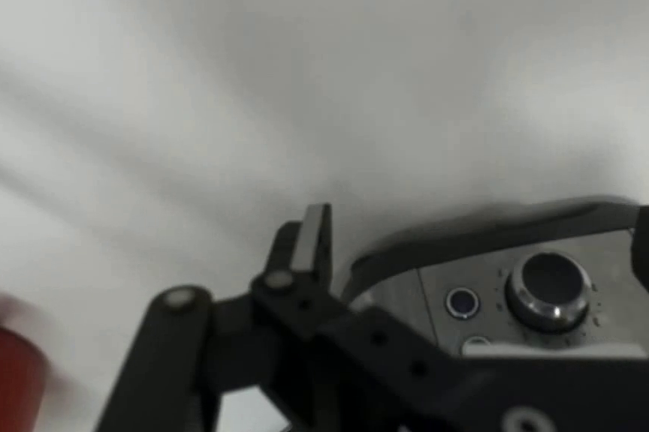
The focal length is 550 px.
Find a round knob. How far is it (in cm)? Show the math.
Position in the image: (547, 284)
Opposite edges: (506, 292), (587, 292)
Size in pixels = 587 - 506 = 81 px
Actual size ≈ 2.1 cm
Depth = focal length · actual size / size in pixels = 550 · 2.1 / 81 = 14.3 cm
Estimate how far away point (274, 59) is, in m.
0.15
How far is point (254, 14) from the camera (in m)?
0.14
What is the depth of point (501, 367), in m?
0.09
